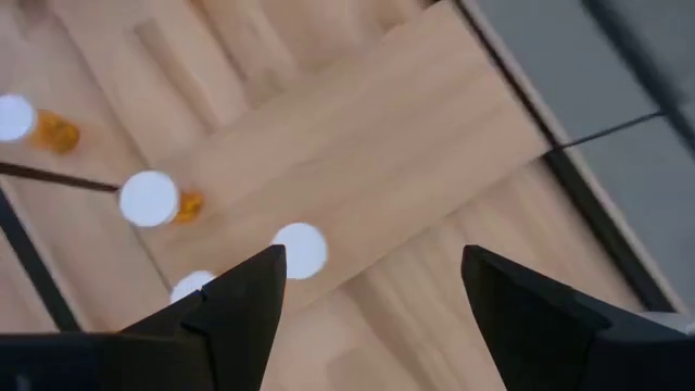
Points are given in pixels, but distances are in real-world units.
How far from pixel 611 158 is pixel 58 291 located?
22.30 inches

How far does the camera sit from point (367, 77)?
370mm

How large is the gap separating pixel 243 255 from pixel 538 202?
334 millimetres

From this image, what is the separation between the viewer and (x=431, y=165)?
364 millimetres

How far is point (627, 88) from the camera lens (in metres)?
0.467

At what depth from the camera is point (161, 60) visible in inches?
16.10

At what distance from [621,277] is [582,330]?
1.480 ft

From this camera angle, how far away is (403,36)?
1.232ft

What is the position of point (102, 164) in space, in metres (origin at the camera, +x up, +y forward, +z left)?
(0.037, 0.396, 0.274)

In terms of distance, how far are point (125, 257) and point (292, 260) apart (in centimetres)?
22.6

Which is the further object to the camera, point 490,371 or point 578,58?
point 578,58

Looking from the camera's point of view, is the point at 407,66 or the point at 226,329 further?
the point at 407,66

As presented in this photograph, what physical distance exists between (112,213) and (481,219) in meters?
0.416

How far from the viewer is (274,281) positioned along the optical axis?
92 mm

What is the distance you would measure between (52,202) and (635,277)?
664 mm

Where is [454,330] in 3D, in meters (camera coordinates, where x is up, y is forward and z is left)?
(-0.149, 0.393, -0.122)

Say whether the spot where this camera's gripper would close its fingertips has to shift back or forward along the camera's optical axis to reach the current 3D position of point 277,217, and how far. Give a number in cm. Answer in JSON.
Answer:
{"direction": "forward", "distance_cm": 24.4}

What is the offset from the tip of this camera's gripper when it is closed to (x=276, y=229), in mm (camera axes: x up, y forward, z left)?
(-14, 243, 79)

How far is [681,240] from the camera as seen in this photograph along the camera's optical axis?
0.424m

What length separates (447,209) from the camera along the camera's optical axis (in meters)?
0.361

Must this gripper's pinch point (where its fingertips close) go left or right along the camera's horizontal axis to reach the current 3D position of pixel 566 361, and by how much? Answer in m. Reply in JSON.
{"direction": "right", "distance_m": 0.030}

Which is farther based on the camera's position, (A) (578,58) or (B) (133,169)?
(A) (578,58)

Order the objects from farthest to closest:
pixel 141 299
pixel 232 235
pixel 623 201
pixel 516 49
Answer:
pixel 516 49, pixel 623 201, pixel 141 299, pixel 232 235

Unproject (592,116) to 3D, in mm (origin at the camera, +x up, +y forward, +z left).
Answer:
(104, 453, -320)

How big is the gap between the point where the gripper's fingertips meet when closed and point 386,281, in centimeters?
29.7

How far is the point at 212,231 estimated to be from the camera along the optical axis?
0.349 metres

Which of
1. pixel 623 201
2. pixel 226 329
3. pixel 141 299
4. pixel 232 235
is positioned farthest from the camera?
pixel 623 201
